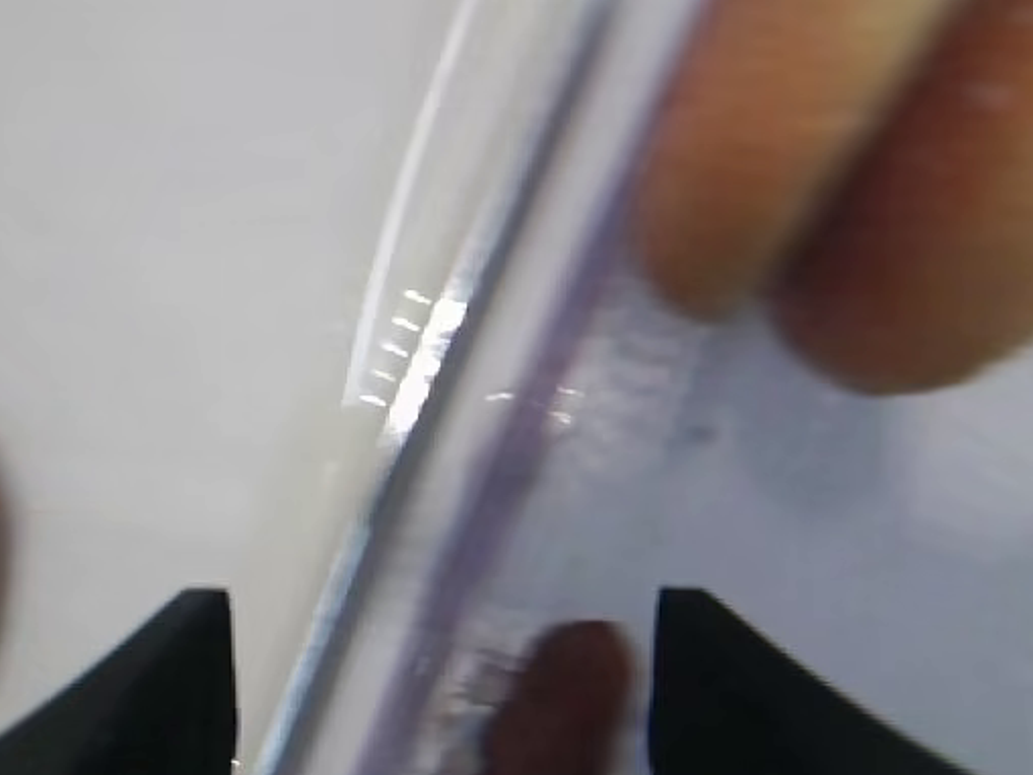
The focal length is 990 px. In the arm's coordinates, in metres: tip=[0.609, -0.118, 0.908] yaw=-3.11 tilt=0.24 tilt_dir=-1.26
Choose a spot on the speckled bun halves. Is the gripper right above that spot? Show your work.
Speckled bun halves: pixel (806, 177)
Spot straight below the gripper: (474, 514)
Gap right in the picture: about 0.040 m
Gap up in the picture: about 0.064 m
Picture right, in the arm's axes = (cos(yaw), sin(yaw)) = (cos(-3.11), sin(-3.11)) = (-1.000, -0.032)
Picture up, in the arm's axes = (-sin(yaw), cos(yaw)) = (0.032, -1.000)
Move = gap right * picture right + gap up * picture up = 0.040 * (-1.000, -0.032) + 0.064 * (0.032, -1.000) = (-0.038, -0.065) m
Goal = tip + move = (0.609, -0.118) + (-0.038, -0.065) = (0.571, -0.183) m
Distance to move = sqrt((-0.038)^2 + (-0.065)^2) = 0.075 m
Lined up (within 0.02 m)? 0.075 >= 0.02, so no
